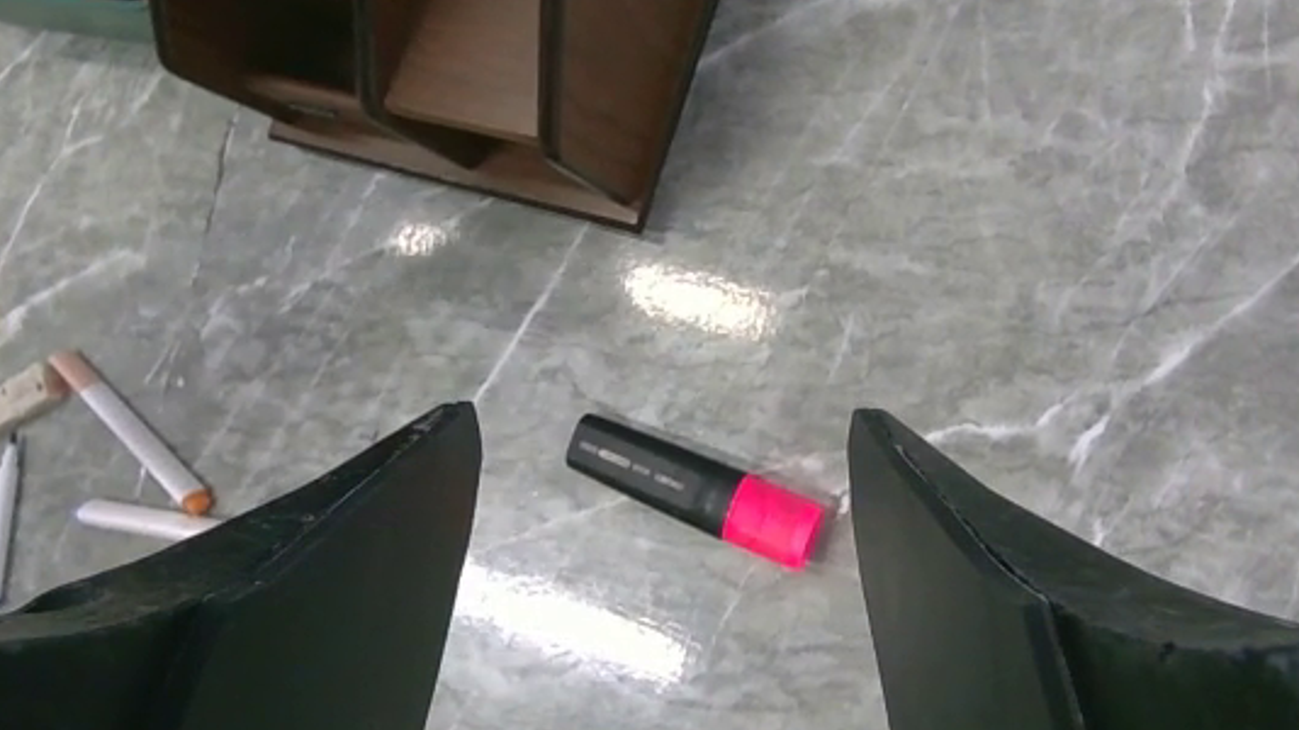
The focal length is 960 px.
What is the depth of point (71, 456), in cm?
48.6
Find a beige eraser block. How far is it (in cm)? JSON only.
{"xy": [37, 385], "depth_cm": 48.5}
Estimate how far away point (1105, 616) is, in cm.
7.0
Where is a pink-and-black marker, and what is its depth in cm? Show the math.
Location: (735, 507)
Edges: (576, 435), (813, 541)
Span in pixels = sqrt((813 - 576)^2 + (541 - 435)^2) = 260 px
True span: about 10.5 cm
Depth = focal length * true span / span in pixels = 960 * 10.5 / 260 = 38.8 cm
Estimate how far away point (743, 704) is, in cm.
37.0
